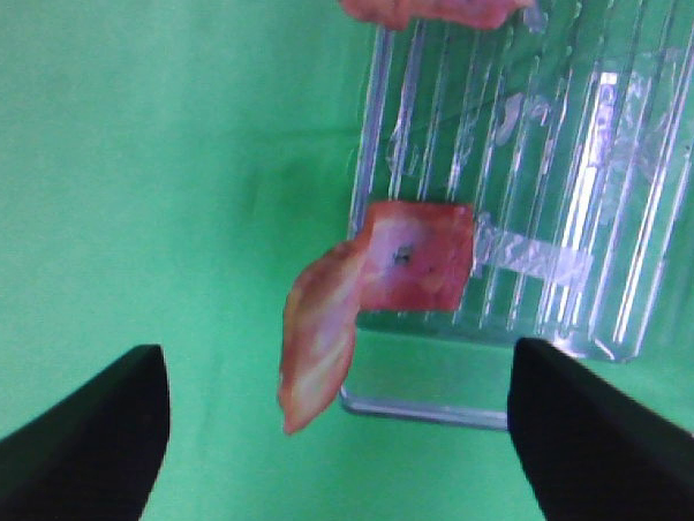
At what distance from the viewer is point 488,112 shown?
209 millimetres

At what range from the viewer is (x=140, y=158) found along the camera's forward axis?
21.0cm

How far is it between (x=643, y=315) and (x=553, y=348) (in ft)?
0.47

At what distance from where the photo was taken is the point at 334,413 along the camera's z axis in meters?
0.24

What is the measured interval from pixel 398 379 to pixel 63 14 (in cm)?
18.6

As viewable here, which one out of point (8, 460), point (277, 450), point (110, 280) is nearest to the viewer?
point (8, 460)

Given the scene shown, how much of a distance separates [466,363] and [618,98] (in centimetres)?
11.7

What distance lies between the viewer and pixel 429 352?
9.24 inches

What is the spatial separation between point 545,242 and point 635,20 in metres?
0.09

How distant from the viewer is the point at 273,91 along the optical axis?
0.672 ft

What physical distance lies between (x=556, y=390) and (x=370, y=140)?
0.13m

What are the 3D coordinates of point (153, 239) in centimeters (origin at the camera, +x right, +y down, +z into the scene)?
(-7.4, -0.8, 21.8)

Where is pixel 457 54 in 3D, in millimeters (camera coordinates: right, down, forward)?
(40, -74, 203)

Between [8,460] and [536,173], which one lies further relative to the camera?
[536,173]

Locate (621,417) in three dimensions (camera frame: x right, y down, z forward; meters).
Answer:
(0.041, 0.023, 0.088)

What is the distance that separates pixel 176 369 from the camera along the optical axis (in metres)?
0.23

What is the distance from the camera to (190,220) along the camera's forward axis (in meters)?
0.22

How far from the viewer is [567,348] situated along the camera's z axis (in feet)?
0.77

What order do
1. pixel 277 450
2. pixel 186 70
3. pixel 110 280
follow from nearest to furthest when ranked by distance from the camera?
pixel 186 70, pixel 110 280, pixel 277 450

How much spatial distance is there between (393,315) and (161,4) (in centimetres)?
14.3

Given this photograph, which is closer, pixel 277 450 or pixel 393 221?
pixel 393 221

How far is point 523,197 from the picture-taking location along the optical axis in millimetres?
217

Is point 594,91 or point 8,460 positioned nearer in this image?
point 8,460
